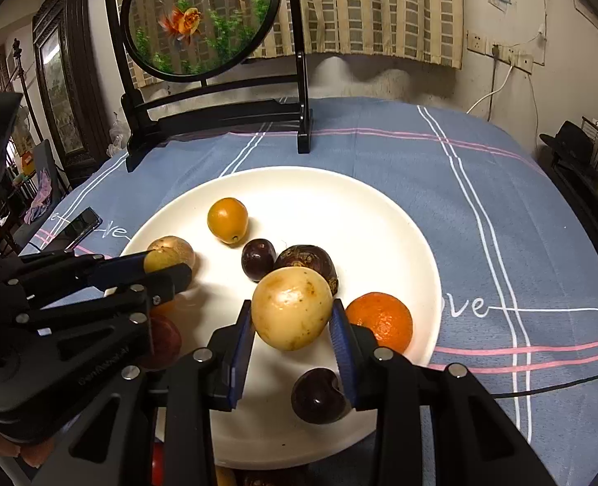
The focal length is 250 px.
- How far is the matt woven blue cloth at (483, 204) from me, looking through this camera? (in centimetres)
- around 22 cm
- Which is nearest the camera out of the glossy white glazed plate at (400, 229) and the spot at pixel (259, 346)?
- the spot at pixel (259, 346)
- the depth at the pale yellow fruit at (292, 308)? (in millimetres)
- around 95 mm
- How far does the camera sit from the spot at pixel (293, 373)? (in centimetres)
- around 14 cm
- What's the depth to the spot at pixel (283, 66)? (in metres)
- around 0.83 m
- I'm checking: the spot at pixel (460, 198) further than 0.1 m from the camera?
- yes
